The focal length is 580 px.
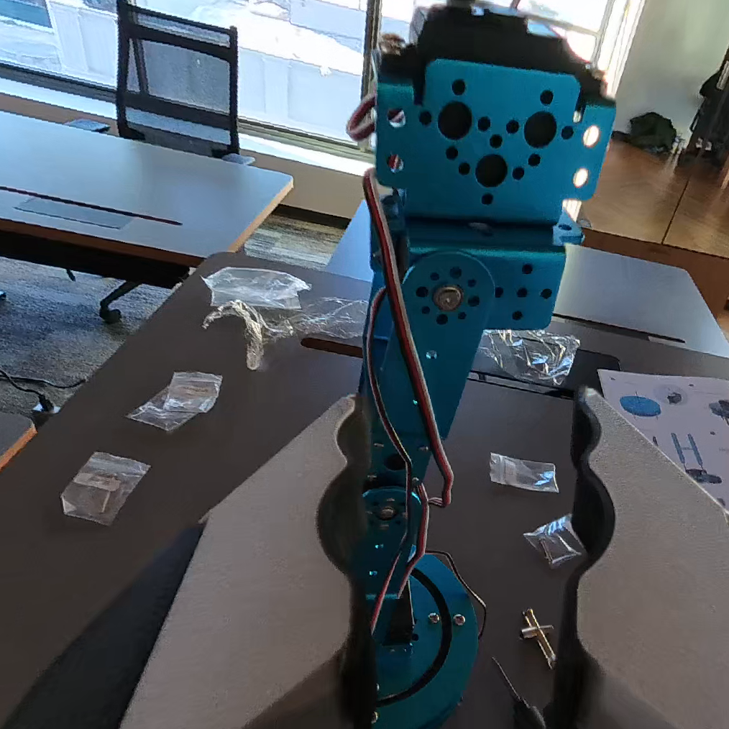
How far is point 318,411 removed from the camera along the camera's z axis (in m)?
0.556

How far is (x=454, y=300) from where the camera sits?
0.155 meters

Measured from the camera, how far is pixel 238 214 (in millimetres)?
1891

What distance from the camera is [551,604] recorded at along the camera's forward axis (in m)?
0.390

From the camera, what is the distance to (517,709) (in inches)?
12.44

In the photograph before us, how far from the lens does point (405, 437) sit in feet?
0.613

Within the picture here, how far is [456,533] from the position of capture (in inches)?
17.42

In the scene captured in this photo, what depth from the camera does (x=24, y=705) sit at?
0.230 ft

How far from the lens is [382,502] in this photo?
202 mm
